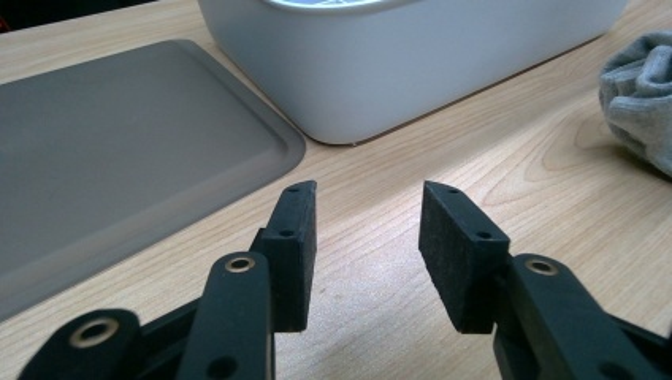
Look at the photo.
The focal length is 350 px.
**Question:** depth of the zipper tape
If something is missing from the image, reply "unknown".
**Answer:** unknown

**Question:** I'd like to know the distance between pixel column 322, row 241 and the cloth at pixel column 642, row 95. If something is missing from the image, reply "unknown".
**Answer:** 160 millimetres or so.

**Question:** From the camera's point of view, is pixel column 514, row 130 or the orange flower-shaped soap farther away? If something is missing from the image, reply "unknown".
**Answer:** unknown

